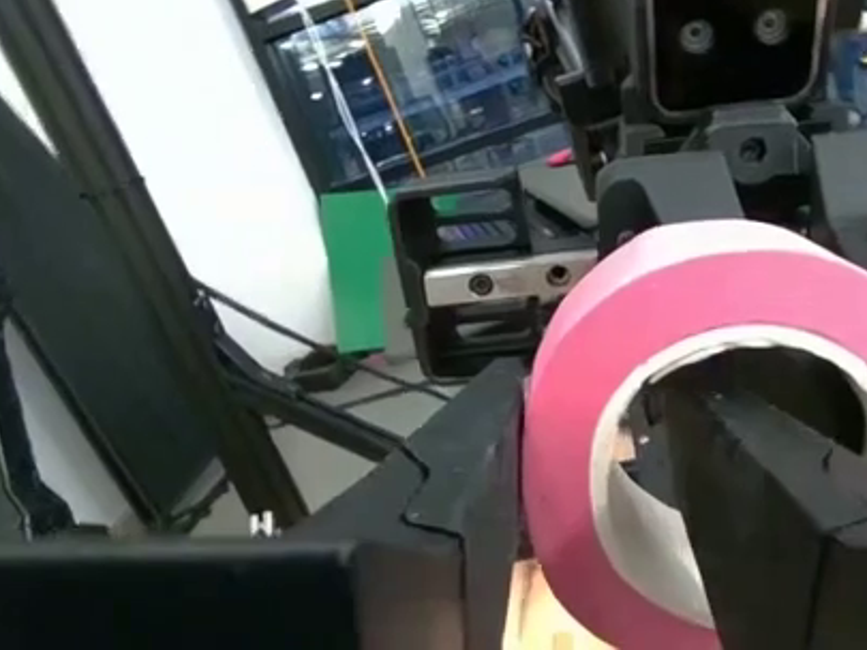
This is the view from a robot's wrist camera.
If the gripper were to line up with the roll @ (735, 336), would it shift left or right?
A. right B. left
A.
